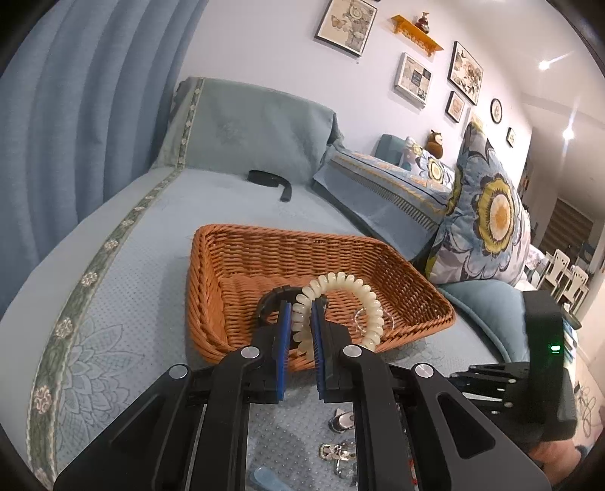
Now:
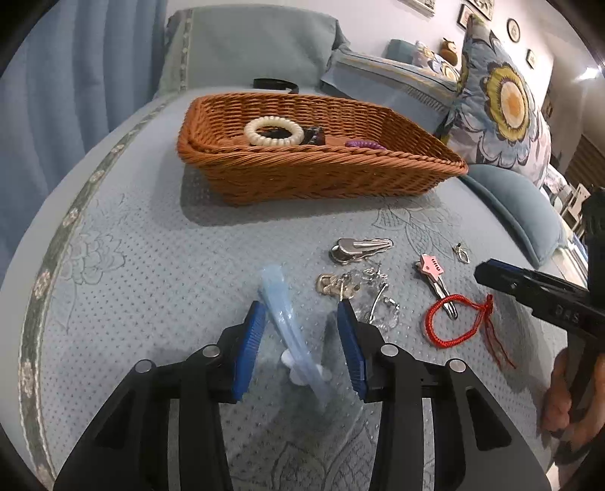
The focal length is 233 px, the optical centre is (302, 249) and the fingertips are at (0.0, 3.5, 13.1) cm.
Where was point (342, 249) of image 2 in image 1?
[340, 423]
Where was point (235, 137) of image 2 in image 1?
[234, 275]
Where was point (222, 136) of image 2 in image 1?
[222, 272]
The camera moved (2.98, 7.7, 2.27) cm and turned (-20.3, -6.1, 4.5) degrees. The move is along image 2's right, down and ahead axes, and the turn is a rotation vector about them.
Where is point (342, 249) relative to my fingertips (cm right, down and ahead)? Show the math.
Match in image 1: (340, 423)
Lens distortion: too large to triangulate
Estimated depth: about 15.4 cm
Right of the camera = (x - centre x) * depth / focal length = (342 - 302) * 15.4 / 233 = 2.6 cm
Down from the camera = (y - centre y) * depth / focal length = (249 - 249) * 15.4 / 233 = 0.0 cm
From the fingertips = (right, down, depth) - fingertips = (2.6, 0.0, 15.4) - (0.0, 3.5, 13.1) = (2.6, -3.5, 2.3) cm
Would the fingertips close on that exact spot? no
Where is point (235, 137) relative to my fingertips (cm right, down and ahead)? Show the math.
Match in image 1: (234, 275)
Lens distortion: too large to triangulate
Estimated depth: about 26.1 cm
Right of the camera: about -8.5 cm
Down from the camera: about -14.2 cm
From the fingertips = (right, down, depth) - fingertips = (-8.5, -14.2, 26.1) - (0.0, 3.5, 13.1) = (-8.5, -17.7, 13.0) cm
Would the fingertips close on that exact spot? no
